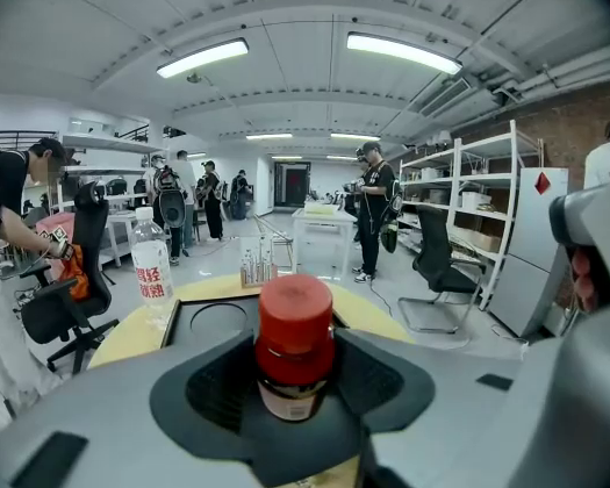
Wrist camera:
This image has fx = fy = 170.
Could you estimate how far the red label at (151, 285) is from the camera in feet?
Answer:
0.8
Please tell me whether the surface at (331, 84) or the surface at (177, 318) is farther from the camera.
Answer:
surface at (331, 84)
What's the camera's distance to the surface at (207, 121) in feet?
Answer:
11.2
